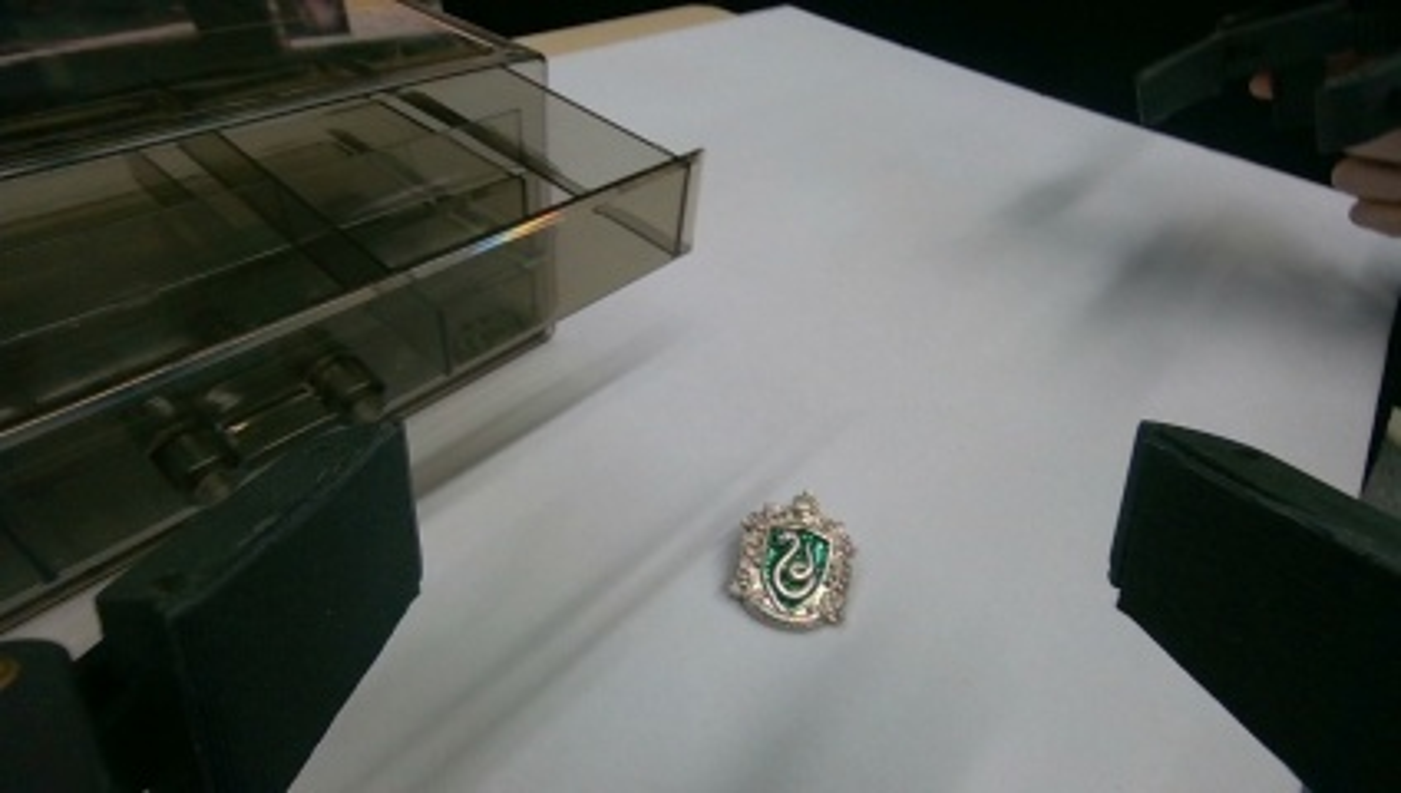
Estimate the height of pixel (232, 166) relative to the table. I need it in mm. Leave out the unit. 92
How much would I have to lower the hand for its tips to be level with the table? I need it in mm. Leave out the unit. 99
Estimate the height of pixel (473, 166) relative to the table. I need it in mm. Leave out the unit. 78
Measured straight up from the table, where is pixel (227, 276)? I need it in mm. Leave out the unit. 71
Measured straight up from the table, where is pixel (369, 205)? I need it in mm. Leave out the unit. 77
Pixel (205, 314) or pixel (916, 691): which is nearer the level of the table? pixel (916, 691)
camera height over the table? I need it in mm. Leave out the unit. 181
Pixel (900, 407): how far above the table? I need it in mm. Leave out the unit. 0
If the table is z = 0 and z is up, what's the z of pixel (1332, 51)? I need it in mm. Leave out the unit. 110
